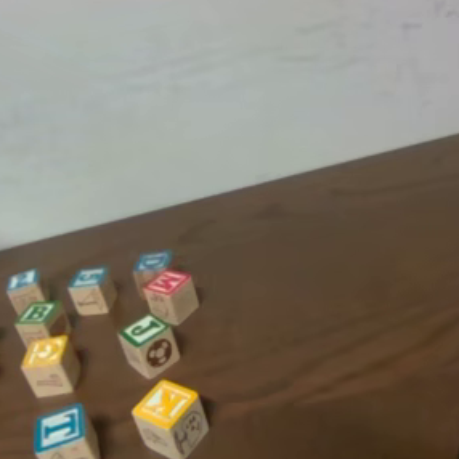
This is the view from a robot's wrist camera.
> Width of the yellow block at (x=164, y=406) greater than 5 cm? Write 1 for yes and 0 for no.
0
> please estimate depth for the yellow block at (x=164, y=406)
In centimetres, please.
29.9 cm
